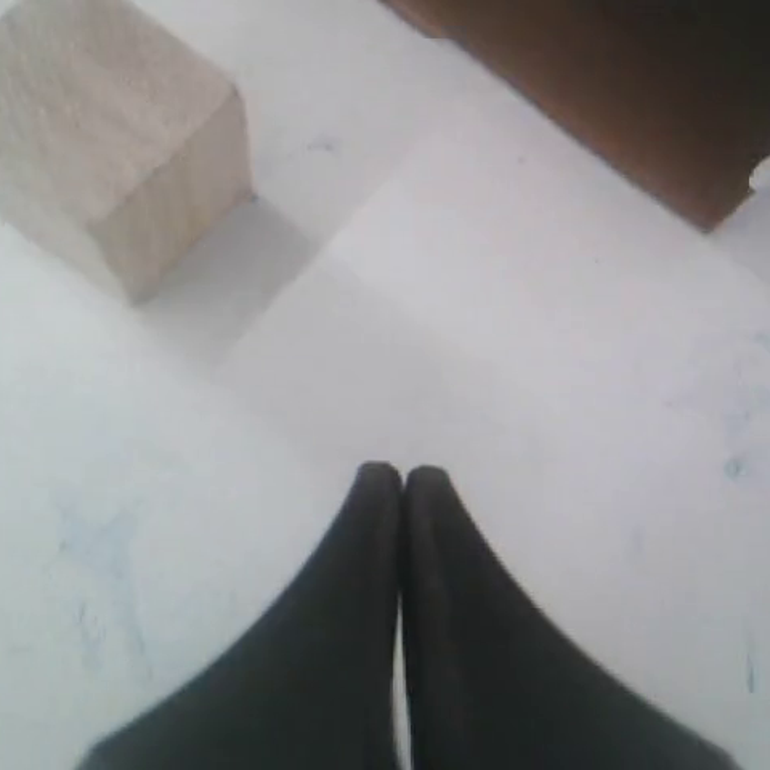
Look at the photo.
The pale wooden cube — left of the gripper or not? Return JSON. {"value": true}
In the wrist cam, what up/down offset separates the end effector's pointing axis from the pale wooden cube? Report lengths in m. Return JSON. Count down as positive. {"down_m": -0.051}
Does the TCP fall short of the pale wooden cube after 0.07m along its heading? Return JSON. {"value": true}
